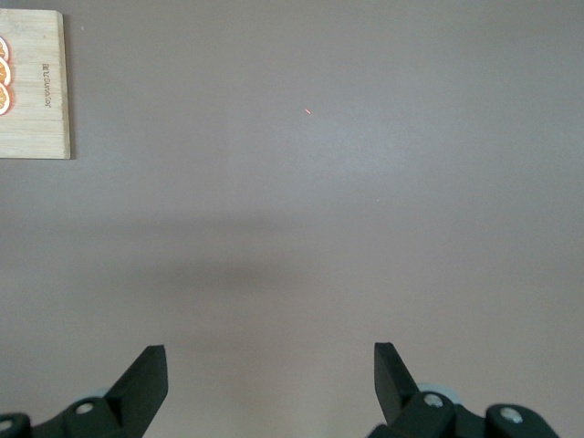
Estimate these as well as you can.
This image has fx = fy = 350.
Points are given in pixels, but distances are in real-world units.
What's the straight distance from the point at (101, 224) over to the point at (110, 272)? Answer in a sentence.
Answer:
Between the point at (101, 224) and the point at (110, 272), the distance is 8.9 centimetres.
Give me the direct distance from the point at (375, 259) to the point at (186, 144). Answer in a sentence.
Answer:
The distance separating the point at (375, 259) and the point at (186, 144) is roughly 38.7 centimetres.
What's the depth of the point at (186, 144) in this frame? Answer in a sentence.
Answer:
The image puts the point at (186, 144) at a depth of 60.8 centimetres.
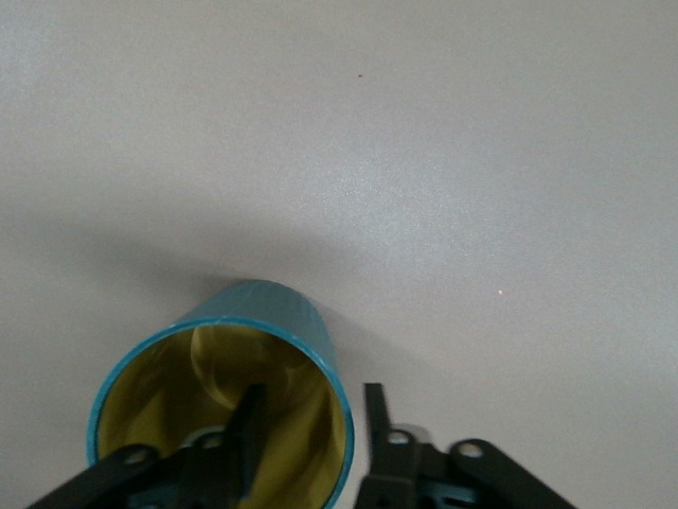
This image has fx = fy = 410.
What's the straight distance from the point at (659, 475) over to the point at (390, 485)? Answer in a sentence.
Answer:
Between the point at (659, 475) and the point at (390, 485), the distance is 24.3 centimetres.
Give me the direct distance from the point at (189, 48) to the point at (268, 104). Answer in a sentence.
Answer:
The distance separating the point at (189, 48) and the point at (268, 104) is roughly 4.7 centimetres.
What's the depth of the point at (193, 444) in this frame? Answer in a sentence.
Answer:
The image puts the point at (193, 444) at a depth of 11.6 centimetres.
